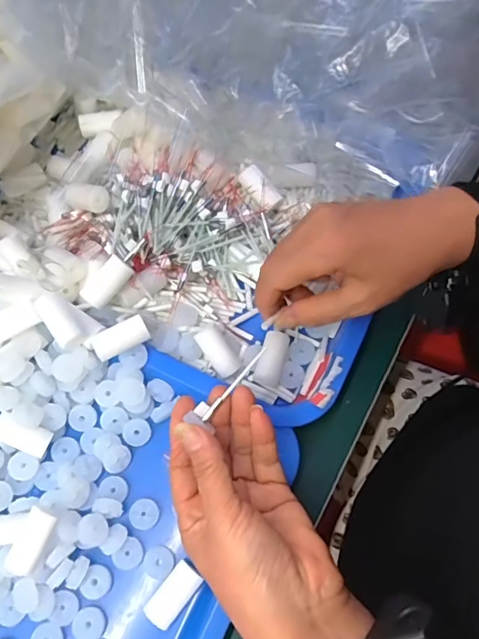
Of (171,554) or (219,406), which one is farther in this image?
(171,554)

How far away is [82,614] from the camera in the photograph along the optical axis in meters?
0.299

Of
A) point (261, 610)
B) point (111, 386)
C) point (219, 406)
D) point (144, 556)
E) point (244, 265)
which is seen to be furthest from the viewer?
point (244, 265)

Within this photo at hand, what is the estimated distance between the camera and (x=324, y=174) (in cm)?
44.4

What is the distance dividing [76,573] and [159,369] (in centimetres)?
15.0

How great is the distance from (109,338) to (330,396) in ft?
0.540

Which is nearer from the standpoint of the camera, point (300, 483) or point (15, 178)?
point (300, 483)

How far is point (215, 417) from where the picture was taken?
0.943 ft

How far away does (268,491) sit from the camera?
0.943 ft

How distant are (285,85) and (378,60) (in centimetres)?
7.2

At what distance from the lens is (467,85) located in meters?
0.395

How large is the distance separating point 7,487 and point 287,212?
0.318 meters

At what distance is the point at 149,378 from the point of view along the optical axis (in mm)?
354

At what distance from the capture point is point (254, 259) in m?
0.403

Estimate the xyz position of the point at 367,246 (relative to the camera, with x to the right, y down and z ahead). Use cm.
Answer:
(7.7, -4.3, 29.4)

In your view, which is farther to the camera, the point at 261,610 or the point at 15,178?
the point at 15,178

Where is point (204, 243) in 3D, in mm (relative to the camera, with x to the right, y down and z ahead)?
(-30, -63, 399)

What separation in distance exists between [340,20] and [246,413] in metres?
0.314

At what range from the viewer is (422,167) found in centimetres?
40.4

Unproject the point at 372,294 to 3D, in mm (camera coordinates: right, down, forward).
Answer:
(84, -15, 304)

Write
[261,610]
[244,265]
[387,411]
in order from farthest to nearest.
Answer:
[387,411] > [244,265] > [261,610]

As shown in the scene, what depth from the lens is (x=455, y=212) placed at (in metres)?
0.307
